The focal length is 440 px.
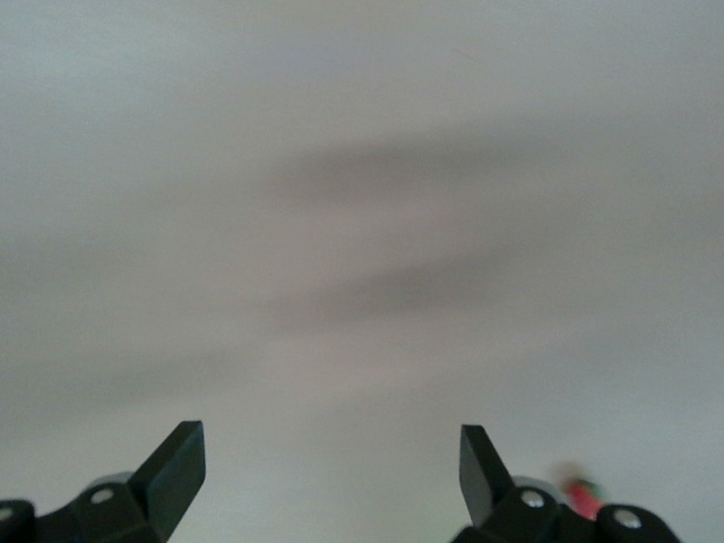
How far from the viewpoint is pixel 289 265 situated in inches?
11.20

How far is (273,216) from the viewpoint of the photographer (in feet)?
0.889

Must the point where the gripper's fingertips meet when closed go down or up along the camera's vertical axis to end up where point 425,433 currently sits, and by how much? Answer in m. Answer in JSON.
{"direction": "down", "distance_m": 0.073}

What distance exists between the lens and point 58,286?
0.265m

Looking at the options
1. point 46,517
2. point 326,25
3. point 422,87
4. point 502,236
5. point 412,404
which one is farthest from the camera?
point 412,404

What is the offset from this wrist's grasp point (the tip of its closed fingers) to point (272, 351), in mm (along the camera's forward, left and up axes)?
(143, 54, 5)

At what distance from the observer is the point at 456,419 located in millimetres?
359

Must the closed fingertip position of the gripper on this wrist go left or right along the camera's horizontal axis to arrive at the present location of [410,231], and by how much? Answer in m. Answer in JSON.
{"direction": "right", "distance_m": 0.041}

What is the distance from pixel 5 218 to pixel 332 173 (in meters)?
0.188

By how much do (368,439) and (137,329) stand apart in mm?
192

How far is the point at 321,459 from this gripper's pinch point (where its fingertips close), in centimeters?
21.0

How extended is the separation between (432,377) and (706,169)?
9.76 inches

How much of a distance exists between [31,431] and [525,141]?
0.385 m

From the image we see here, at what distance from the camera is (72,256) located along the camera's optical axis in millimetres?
259

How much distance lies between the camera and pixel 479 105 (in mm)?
267

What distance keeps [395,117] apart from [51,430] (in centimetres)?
31.3

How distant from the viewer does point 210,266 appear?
10.87 inches

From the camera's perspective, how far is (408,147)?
0.269 meters

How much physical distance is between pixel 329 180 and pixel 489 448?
0.187 metres

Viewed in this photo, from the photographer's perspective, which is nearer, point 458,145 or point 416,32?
point 416,32

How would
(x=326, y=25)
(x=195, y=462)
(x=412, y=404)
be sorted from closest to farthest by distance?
1. (x=195, y=462)
2. (x=326, y=25)
3. (x=412, y=404)

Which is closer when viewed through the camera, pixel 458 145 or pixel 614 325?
pixel 458 145

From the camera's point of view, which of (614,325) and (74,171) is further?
(614,325)

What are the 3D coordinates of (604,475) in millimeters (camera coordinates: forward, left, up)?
(420, -232, -196)

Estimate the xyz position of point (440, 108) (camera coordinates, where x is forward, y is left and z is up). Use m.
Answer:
(0.263, -0.046, 0.100)

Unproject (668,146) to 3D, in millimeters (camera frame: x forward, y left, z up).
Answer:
(298, -208, 87)

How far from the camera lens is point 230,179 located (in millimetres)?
258
